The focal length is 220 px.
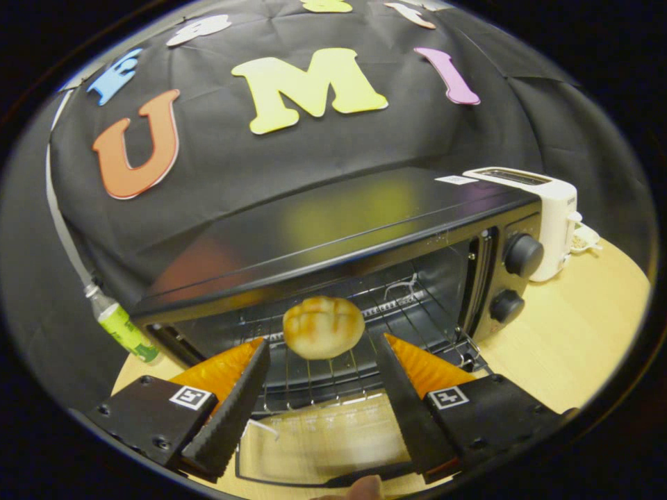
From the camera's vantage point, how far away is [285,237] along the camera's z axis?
15.7 cm

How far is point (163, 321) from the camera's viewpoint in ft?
0.35

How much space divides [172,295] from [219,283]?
0.132 ft

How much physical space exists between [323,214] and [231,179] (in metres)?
0.35

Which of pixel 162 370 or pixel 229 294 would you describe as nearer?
pixel 229 294

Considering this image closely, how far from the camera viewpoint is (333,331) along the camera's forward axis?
0.582ft

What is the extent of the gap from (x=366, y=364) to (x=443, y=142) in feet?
2.03

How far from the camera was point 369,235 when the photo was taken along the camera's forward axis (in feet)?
0.41

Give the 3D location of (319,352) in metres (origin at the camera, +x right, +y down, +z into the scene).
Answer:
(-0.011, 0.099, 0.170)

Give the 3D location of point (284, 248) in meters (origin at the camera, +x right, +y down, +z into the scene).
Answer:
(-0.031, -0.001, 0.138)

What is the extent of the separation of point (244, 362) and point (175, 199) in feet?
1.60

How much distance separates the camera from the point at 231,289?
0.349 feet

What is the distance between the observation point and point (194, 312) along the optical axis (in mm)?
107

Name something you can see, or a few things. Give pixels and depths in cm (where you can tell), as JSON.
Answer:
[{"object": "green-labelled bottle", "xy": [124, 330]}, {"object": "round golden bun", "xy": [322, 326], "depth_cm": 17.9}, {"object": "black toaster oven", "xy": [347, 215], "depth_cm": 17.0}, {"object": "wire rack", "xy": [409, 312]}, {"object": "wooden table", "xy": [569, 333]}, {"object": "white toaster", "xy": [552, 208]}]

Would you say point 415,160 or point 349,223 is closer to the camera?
point 349,223

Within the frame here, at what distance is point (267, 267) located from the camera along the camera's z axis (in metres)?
0.12

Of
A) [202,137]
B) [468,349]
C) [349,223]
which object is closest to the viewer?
[349,223]

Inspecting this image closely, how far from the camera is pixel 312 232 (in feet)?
0.50
